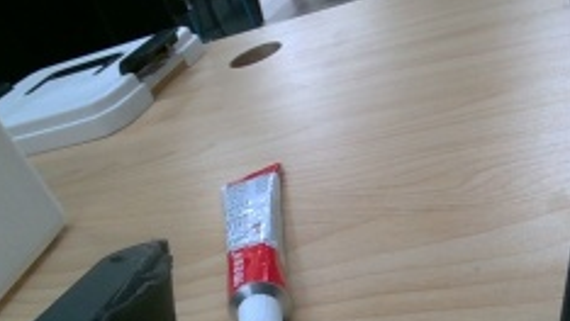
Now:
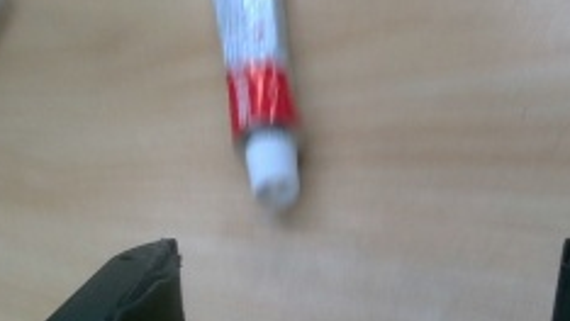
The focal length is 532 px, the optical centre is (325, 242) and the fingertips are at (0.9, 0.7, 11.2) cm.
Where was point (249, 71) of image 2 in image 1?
[246, 252]
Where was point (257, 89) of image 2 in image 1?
[250, 263]
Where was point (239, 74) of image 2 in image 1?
[238, 255]
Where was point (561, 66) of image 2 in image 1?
[503, 235]
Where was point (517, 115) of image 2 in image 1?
[471, 272]
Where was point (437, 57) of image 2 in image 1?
[402, 239]
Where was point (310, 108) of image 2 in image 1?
[297, 284]
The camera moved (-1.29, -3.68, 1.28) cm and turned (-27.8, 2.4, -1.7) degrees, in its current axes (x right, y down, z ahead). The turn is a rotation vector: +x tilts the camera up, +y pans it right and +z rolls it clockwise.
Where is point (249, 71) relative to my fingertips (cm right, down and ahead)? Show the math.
In image 1: (246, 252)
Lens distortion: small
With the camera's turn undone = (246, 252) rotated by (27.8, -2.4, 1.7) degrees = (216, -30)
Disparity in y = -30 − 71 = -101 px
Pixels from centre = -30 − 242 = -272 px
Depth = (focal length × move down − pixels from centre × move ahead) / disparity = (532 × (-3.68) − (-272) × 1.28) / (-101) = (-1957.76 − (-348.16)) / (-101) = -1609.6 / (-101) = 15.9 cm
Right of the camera = (x − centre x) × depth / focal length = (249 − 325) × 15.9 / 532 = -2.3 cm
Down from the camera = (y − centre y) × depth / focal length = (71 − 242) × 15.9 / 532 = -5.1 cm
Offset = (right, down, depth) − fingertips = (-2.3, -5.1, 15.9) − (0.9, 0.7, 11.2) = (-3.2, -5.8, 4.7) cm
Between the fingers? no
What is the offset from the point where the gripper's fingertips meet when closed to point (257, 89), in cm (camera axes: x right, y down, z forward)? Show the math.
In image 1: (250, 263)
Lens distortion: small
With the camera's turn undone = (250, 263) rotated by (27.8, -2.4, 1.7) degrees = (221, -16)
Disparity in y = -16 − 89 = -105 px
Pixels from centre = -16 − 242 = -258 px
Depth = (focal length × move down − pixels from centre × move ahead) / disparity = (532 × (-3.68) − (-258) × 1.28) / (-105) = (-1957.76 − (-330.24)) / (-105) = -1627.52 / (-105) = 15.5 cm
Right of the camera = (x − centre x) × depth / focal length = (257 − 325) × 15.5 / 532 = -2.0 cm
Down from the camera = (y − centre y) × depth / focal length = (89 − 242) × 15.5 / 532 = -4.5 cm
Offset = (right, down, depth) − fingertips = (-2.0, -4.5, 15.5) − (0.9, 0.7, 11.2) = (-2.9, -5.2, 4.3) cm
Between the fingers? no
